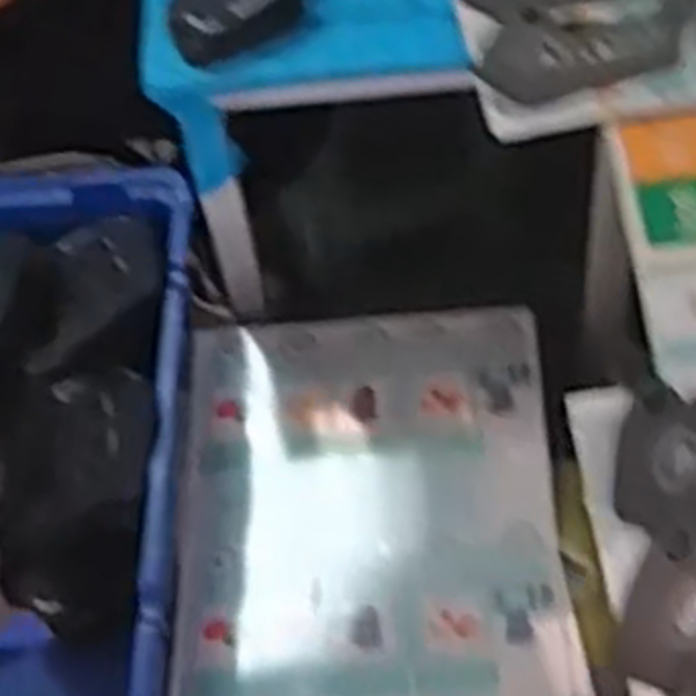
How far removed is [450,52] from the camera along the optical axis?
4.088ft

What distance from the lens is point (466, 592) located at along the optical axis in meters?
1.358

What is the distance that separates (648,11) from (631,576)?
58.4 centimetres

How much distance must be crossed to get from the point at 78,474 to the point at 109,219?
34.1cm

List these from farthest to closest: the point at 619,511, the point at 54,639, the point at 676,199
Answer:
the point at 54,639 > the point at 676,199 > the point at 619,511

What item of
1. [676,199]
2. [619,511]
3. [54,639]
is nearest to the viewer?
[619,511]

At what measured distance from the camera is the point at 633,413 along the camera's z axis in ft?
3.363

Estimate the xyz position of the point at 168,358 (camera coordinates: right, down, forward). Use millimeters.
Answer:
(-185, 11, 1359)

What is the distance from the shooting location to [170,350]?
4.468 ft

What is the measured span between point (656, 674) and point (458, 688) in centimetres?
44.7

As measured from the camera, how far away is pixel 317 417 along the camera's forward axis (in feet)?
4.975

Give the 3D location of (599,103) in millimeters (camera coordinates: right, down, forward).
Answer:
(229, -224, 1204)

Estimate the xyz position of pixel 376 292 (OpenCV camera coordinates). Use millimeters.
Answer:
(46, -88, 2104)

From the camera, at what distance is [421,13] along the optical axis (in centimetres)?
128.0

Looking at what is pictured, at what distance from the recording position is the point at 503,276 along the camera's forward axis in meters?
2.050

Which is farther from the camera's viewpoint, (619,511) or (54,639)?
(54,639)

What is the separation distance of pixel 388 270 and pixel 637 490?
45.30 inches

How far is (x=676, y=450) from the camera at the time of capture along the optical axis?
991 millimetres

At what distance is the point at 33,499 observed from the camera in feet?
4.164

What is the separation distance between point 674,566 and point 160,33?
2.396 feet

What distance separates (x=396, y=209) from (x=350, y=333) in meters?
0.547

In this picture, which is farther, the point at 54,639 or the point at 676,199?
the point at 54,639
